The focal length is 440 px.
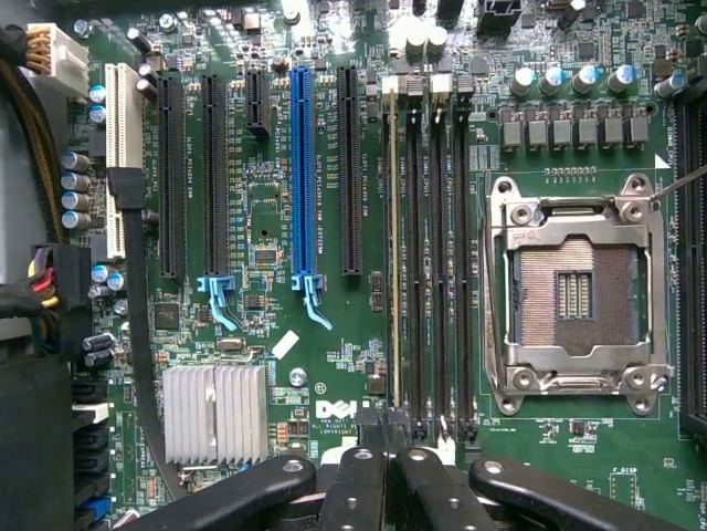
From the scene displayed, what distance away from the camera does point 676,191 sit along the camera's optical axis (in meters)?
0.18

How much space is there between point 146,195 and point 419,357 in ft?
0.47

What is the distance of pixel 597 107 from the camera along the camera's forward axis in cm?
18.5

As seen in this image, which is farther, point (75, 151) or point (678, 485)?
point (75, 151)

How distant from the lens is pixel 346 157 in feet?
0.62

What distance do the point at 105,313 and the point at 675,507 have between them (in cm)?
26.6

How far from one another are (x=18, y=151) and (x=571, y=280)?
0.24m

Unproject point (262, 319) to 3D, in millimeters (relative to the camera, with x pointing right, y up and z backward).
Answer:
(-41, -22, -197)

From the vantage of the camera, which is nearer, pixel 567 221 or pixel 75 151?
pixel 567 221

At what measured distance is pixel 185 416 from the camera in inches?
7.51

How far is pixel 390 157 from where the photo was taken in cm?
18.8

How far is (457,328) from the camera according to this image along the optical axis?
0.19 meters

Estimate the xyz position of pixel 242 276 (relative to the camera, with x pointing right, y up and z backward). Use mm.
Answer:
(-50, -2, -198)

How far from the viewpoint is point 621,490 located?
7.28 inches

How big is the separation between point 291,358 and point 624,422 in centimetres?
14.7

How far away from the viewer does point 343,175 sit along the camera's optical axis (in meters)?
0.19

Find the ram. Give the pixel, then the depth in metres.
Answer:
(393, 254), 0.188 metres

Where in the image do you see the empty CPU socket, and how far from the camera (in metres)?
[574,293], 0.184 metres
